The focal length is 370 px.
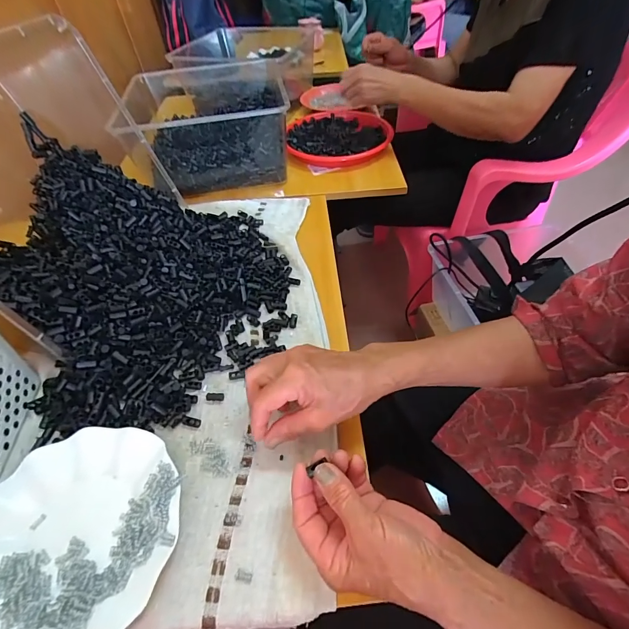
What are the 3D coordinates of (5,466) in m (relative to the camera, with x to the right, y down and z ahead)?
(-0.303, 0.149, 0.386)

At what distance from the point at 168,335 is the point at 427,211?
0.66 m

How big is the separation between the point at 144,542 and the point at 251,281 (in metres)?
0.31

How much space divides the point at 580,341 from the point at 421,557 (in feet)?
0.80

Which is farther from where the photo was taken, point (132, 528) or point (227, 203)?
point (227, 203)

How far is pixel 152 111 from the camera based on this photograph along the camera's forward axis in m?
0.81

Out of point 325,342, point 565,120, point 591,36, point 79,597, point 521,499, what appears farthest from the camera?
point 565,120

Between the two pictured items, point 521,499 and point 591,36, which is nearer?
point 521,499

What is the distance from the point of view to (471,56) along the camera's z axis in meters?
0.77

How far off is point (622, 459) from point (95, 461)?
0.47 metres

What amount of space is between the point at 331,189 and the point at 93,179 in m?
0.42

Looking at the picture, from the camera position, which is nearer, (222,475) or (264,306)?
(222,475)

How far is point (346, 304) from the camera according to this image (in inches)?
46.10

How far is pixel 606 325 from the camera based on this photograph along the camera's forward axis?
0.31 m

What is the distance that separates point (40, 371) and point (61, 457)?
0.13m

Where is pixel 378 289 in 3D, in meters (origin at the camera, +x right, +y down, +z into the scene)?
(0.212, -0.082, 1.187)

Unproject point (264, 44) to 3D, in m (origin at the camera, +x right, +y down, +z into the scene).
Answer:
(-0.163, -0.898, 1.215)

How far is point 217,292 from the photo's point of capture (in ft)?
1.64

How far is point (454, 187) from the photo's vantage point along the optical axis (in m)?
0.83

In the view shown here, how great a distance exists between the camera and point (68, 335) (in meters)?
0.42

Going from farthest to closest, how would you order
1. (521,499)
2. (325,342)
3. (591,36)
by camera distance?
1. (591,36)
2. (325,342)
3. (521,499)

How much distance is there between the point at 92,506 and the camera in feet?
1.18

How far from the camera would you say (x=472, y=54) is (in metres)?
0.77
